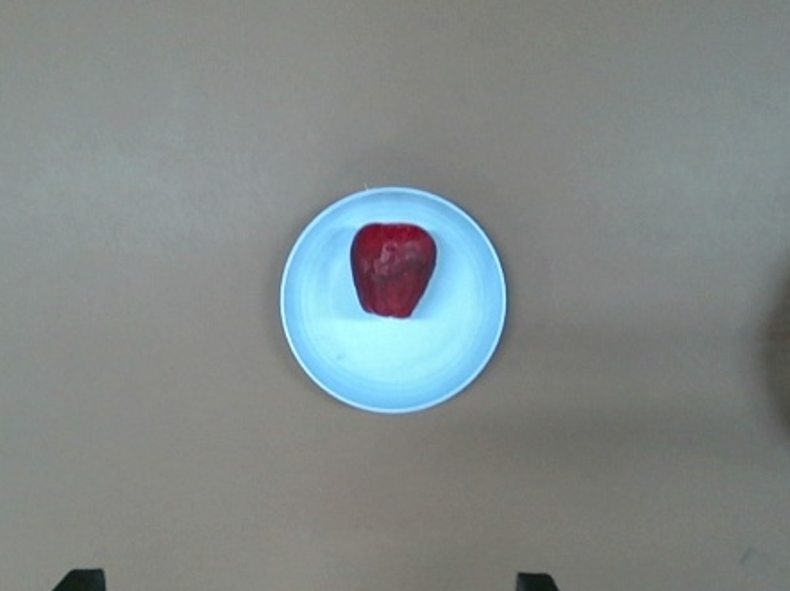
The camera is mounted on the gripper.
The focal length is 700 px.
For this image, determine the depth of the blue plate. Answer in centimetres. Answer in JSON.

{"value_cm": 64.3}

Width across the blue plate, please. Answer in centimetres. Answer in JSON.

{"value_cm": 19.9}

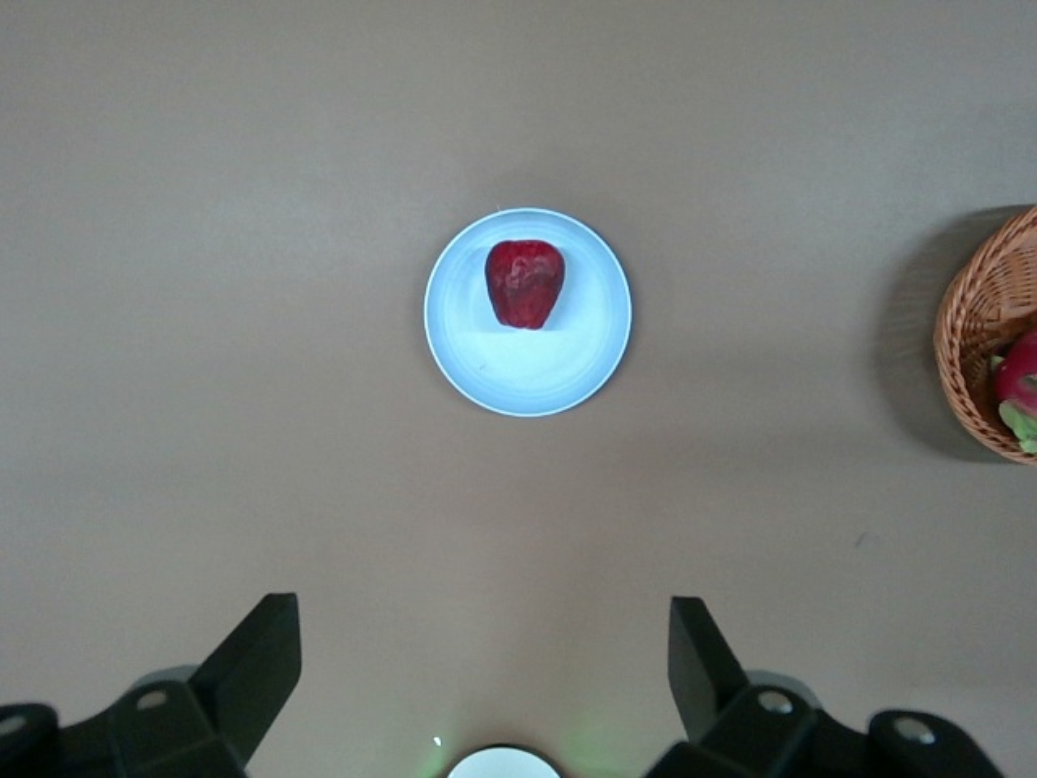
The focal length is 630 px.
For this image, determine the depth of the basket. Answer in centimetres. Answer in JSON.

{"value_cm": 58.4}

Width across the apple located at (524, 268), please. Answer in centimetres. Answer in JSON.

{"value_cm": 6.7}

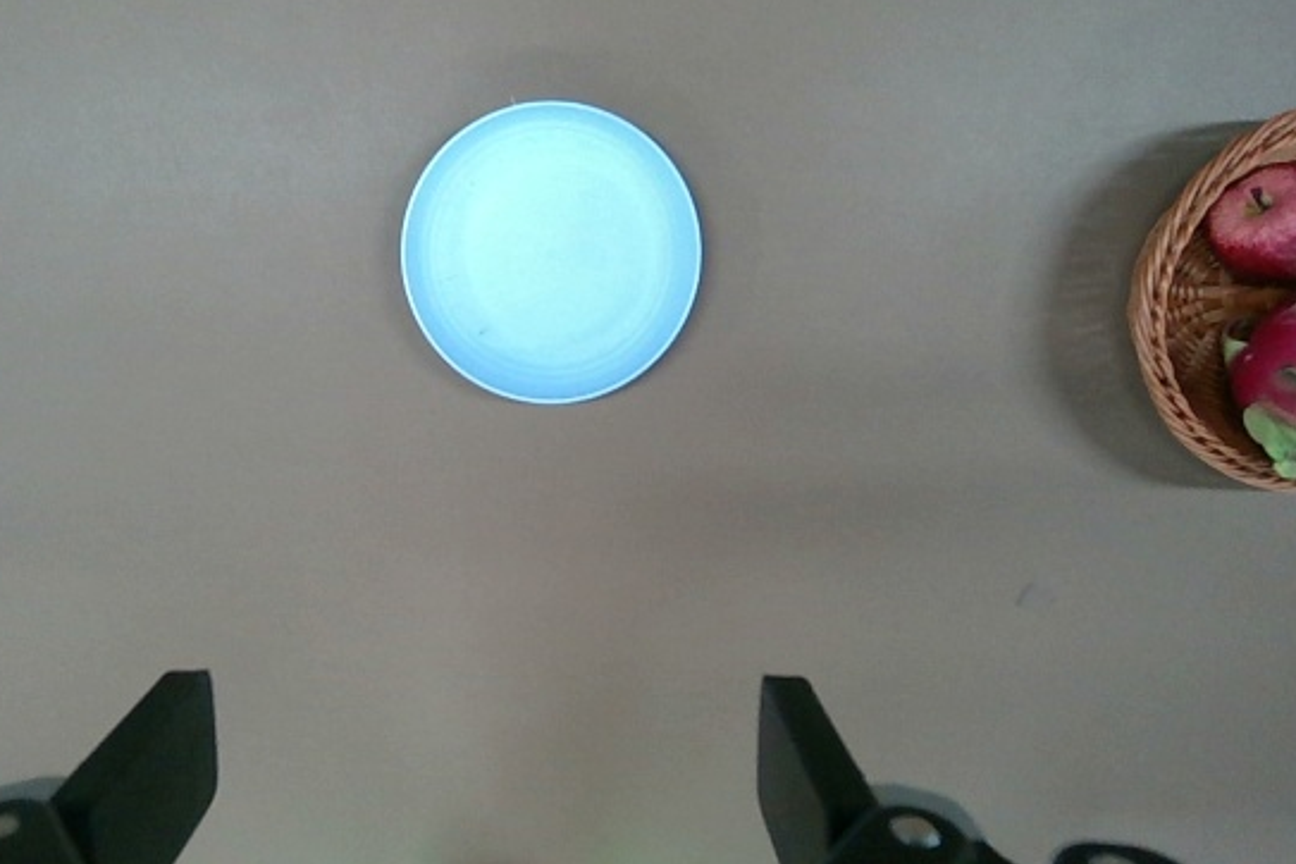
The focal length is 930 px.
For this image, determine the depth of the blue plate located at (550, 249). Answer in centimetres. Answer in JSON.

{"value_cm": 63.2}

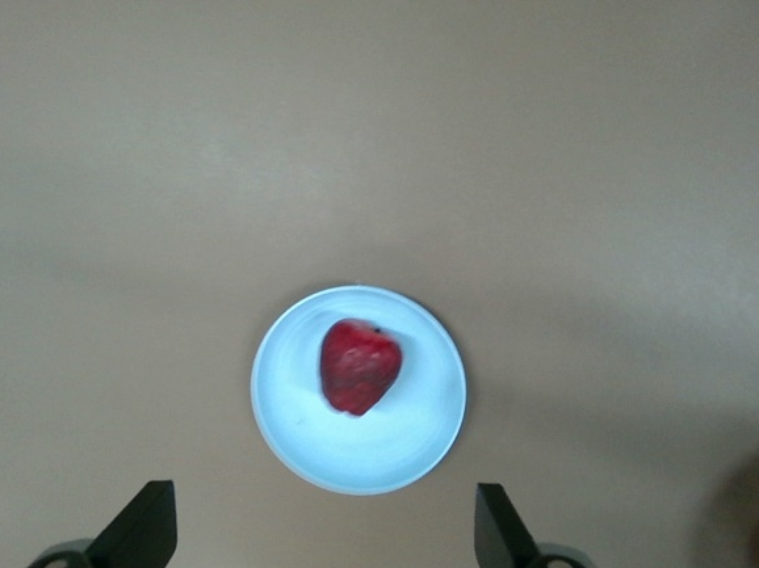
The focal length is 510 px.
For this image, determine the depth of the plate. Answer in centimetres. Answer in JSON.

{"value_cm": 49.6}

